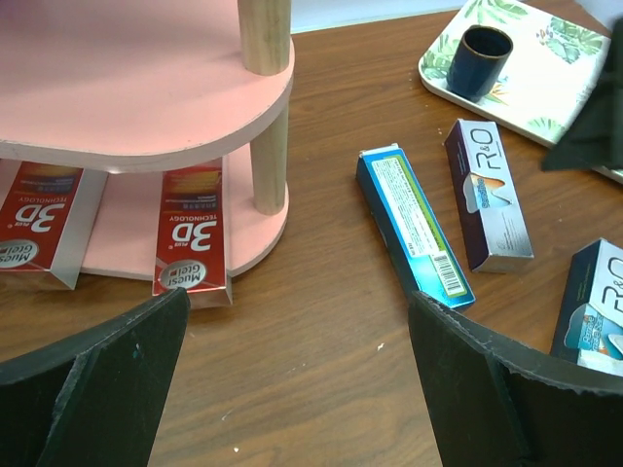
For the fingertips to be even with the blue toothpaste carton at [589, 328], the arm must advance 8.3 centimeters.
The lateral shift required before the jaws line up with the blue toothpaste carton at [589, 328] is 25.6 centimeters to the right.
